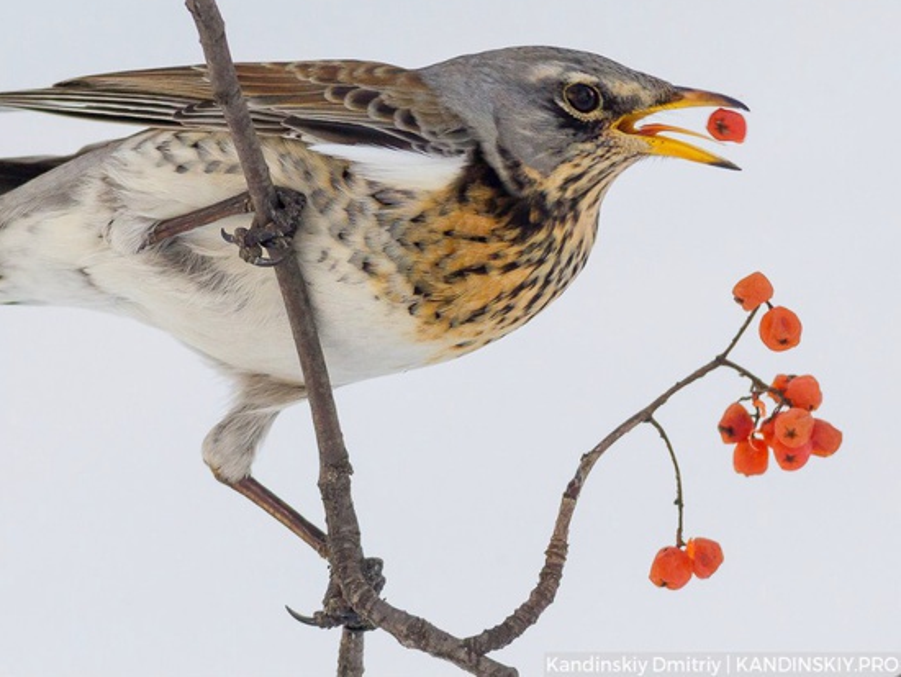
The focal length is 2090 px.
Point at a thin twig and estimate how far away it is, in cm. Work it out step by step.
Pixel: (569, 507)
Opposite edges: (480, 651), (752, 313)
Span in the image = √((752 − 480)² + (651 − 313)²) = 434 px
Physical span ≈ 9.1 cm
Distance from the camera = focal length × physical span / span in the image = 2090 × 9.1 / 434 = 43.8 cm
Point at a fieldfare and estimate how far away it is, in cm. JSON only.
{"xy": [369, 220], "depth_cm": 48.1}
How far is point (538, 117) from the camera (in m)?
0.511
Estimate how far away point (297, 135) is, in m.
0.493
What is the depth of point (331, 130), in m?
0.494
